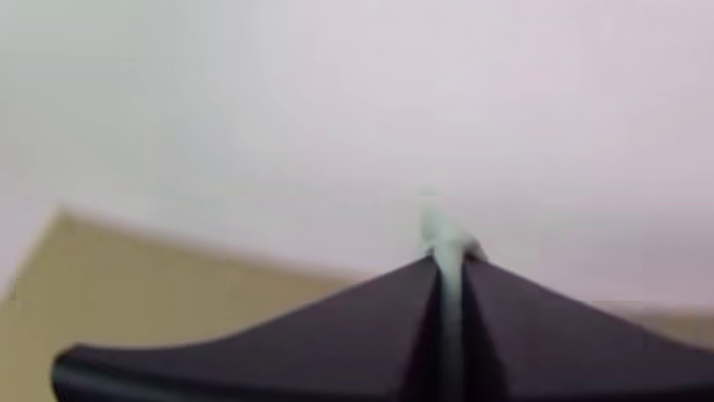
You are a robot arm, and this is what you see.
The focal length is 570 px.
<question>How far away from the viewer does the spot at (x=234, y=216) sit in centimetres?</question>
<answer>65.3 centimeters</answer>
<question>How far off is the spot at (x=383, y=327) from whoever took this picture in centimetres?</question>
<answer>6.6 centimeters</answer>
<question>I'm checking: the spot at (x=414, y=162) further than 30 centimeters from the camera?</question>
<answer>Yes</answer>
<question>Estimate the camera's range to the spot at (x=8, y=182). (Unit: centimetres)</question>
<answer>62.4 centimeters</answer>
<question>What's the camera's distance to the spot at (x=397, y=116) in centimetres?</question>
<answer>60.4 centimeters</answer>
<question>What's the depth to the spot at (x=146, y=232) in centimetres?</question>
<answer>63.9 centimeters</answer>
